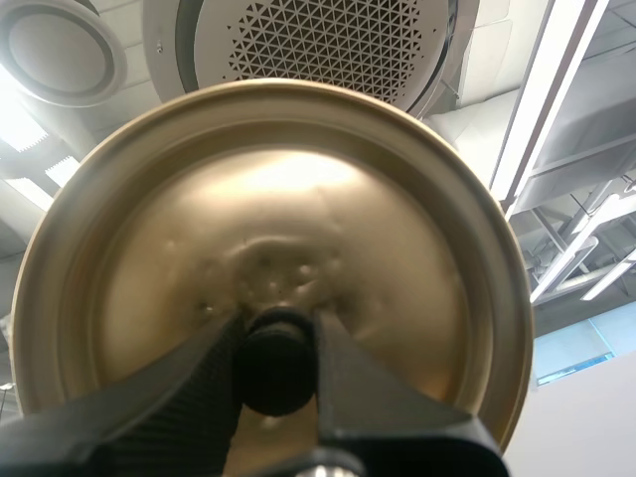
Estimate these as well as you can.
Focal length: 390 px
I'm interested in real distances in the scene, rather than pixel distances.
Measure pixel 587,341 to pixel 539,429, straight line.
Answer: About 5539 mm
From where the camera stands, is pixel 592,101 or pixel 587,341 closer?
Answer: Pixel 592,101
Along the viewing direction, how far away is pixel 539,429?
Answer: About 501 mm
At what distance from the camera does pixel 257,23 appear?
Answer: About 981 mm
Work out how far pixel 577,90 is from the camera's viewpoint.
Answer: About 2092 mm
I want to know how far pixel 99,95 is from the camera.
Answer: About 1123 mm
